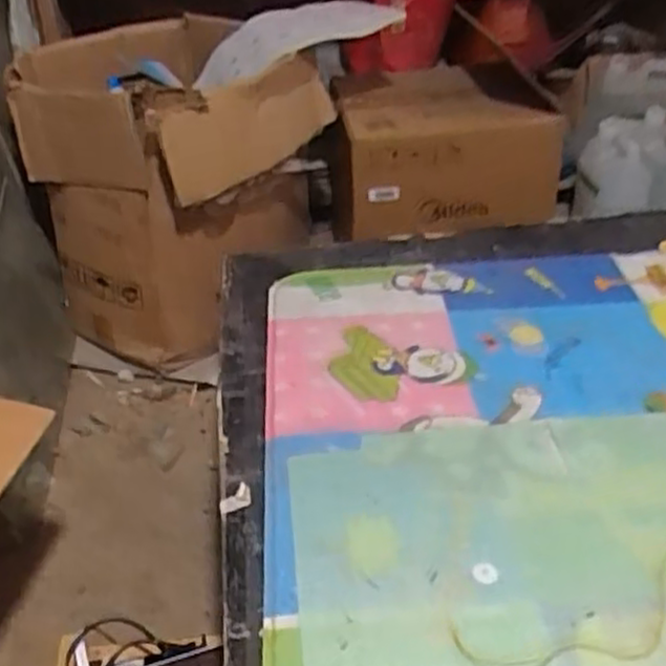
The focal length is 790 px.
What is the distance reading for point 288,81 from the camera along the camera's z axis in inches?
47.76

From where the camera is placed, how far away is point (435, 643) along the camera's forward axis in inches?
22.25

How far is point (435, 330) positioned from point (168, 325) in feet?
1.637

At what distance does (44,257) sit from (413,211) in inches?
25.32

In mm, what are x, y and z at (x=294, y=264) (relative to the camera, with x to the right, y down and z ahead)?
(-51, -88, 1024)

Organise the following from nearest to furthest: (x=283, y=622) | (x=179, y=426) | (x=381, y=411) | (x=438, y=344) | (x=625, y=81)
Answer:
(x=283, y=622), (x=381, y=411), (x=438, y=344), (x=179, y=426), (x=625, y=81)

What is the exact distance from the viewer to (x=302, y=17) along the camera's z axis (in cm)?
133.5

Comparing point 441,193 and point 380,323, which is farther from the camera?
point 441,193

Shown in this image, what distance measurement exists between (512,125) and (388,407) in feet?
2.194

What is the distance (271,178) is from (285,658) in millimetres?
788

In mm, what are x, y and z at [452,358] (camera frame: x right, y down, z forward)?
(127, 27, 847)

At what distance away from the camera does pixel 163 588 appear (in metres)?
0.964

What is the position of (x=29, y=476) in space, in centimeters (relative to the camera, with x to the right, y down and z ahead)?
(-42.5, 20.2, 107.6)

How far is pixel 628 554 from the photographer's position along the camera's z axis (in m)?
0.627

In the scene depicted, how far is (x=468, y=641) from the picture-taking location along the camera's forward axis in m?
0.567

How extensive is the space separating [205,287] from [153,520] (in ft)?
1.188

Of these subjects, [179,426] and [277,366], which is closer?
[277,366]

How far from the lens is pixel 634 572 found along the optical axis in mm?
612

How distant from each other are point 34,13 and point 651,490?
1348 millimetres

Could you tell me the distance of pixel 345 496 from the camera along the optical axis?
2.227 feet

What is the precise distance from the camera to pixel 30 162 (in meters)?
1.192

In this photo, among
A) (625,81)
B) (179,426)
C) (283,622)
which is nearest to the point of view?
(283,622)
